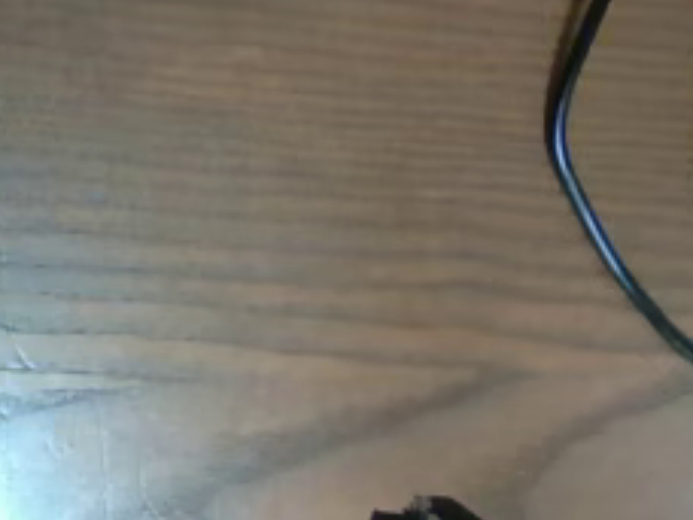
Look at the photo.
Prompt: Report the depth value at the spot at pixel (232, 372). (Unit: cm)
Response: 25.7cm

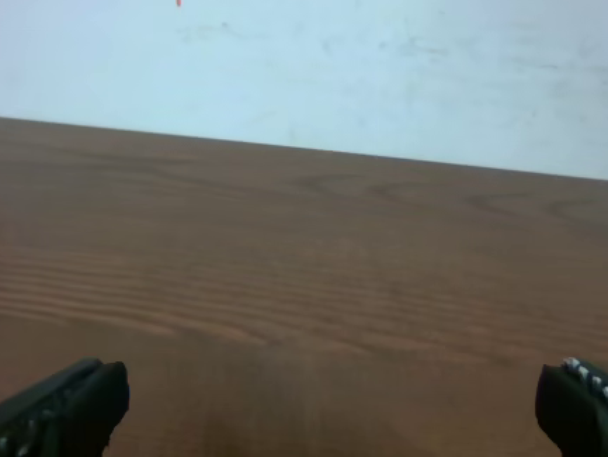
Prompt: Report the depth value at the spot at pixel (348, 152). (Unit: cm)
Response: 61.0cm

